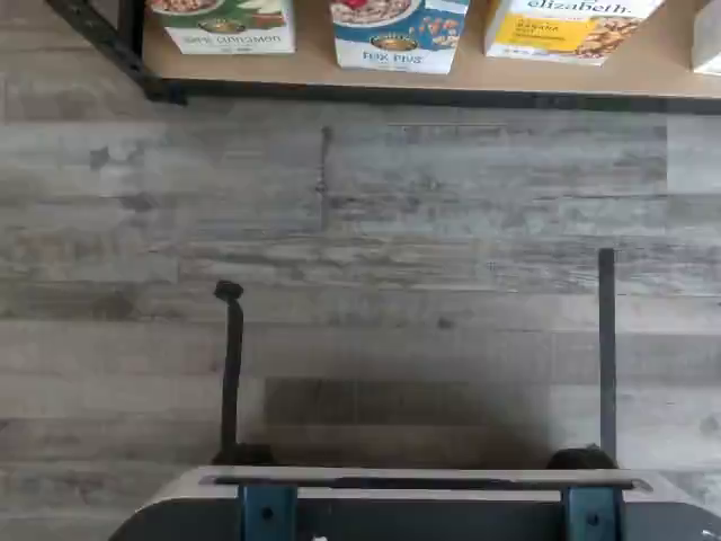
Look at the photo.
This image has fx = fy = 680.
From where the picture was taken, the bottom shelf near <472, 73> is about 0.769 m away.
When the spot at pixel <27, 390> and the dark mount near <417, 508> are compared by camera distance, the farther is the spot at pixel <27, 390>.
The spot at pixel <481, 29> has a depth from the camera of 0.761 m.
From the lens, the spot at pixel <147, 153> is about 0.831 m away.
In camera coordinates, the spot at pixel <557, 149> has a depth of 0.842 m.
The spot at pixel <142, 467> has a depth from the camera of 0.842 m.
